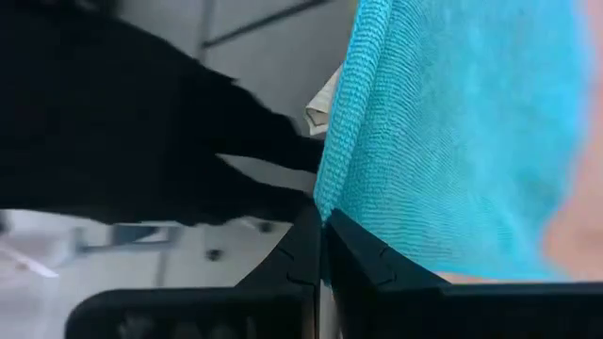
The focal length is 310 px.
Determine the additional camera distance of the spot at (171,22) over the spot at (95,318). Measure in centimetres. Leave out the unit.
=> 212.4
Determine the additional camera distance of the spot at (359,301) over the spot at (272,320). Measure in centimetres. Leave out the unit.
=> 3.5
Determine the additional camera distance of the spot at (233,61) over the spot at (596,120). Measure in centimetres. Leave out the unit.
=> 155.6
Is the spot at (268,15) in excess of 300 cm from the lens? (Y/N)
=> N
